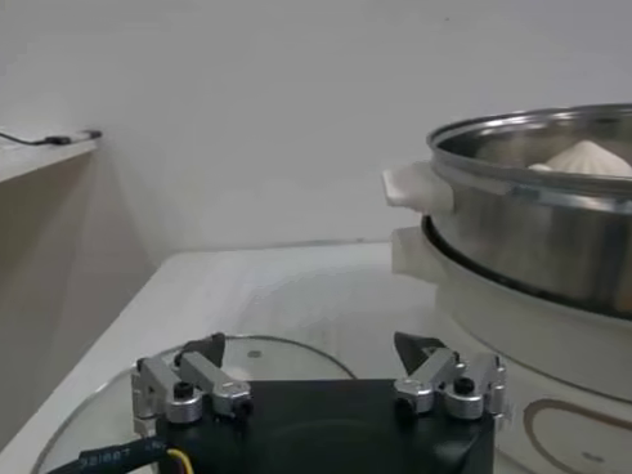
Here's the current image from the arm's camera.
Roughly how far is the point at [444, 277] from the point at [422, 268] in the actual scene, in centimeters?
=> Roughly 1.8 centimeters.
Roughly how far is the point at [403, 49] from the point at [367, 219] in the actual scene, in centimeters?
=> Roughly 25.8 centimeters.
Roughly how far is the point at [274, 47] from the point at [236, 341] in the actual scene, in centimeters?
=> Roughly 41.9 centimeters.
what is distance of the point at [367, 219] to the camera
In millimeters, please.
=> It's roughly 705 millimeters from the lens.
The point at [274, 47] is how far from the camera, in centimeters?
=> It's 61.1 centimeters away.
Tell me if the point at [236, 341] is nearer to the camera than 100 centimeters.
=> yes
